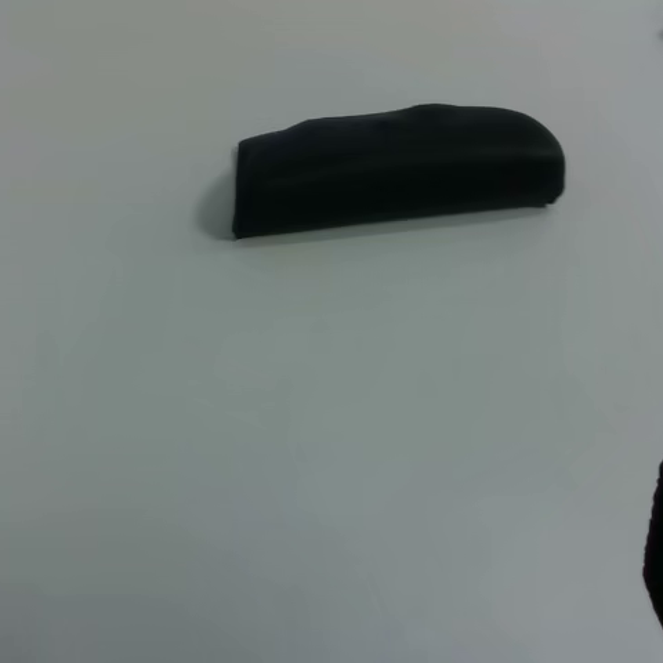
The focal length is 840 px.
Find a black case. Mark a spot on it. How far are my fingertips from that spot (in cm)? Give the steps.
Where the fingertips would meet: at (304, 528), depth ≈ 12.0 cm
Black case: at (391, 167), depth ≈ 44.0 cm
Ahead = object depth − fingertip depth = 44.0 − 12.0 = 32.0 cm
Right of the fingertips ≈ 5.5 cm
Down from the fingertips ≈ -11.4 cm
Total distance = √(ahead² + right² + down²) = √(32.0² + 5.5² + (-11.4)²) = 34.4 cm
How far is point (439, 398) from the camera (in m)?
0.41
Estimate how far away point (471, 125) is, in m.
0.45
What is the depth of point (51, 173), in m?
0.48
